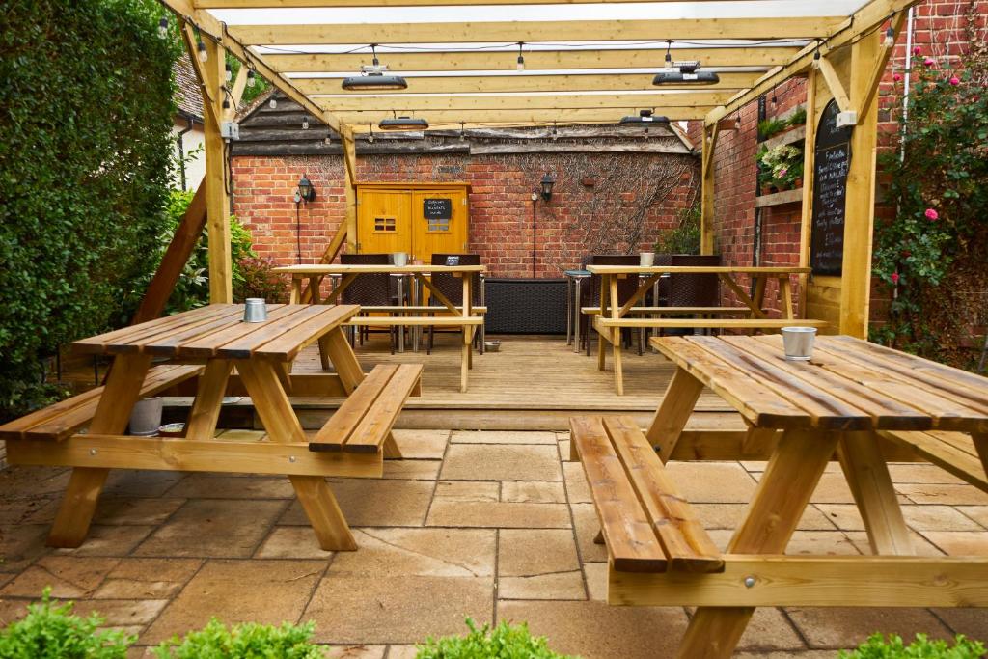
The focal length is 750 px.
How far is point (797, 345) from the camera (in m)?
2.303
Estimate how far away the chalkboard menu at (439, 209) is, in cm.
772.3
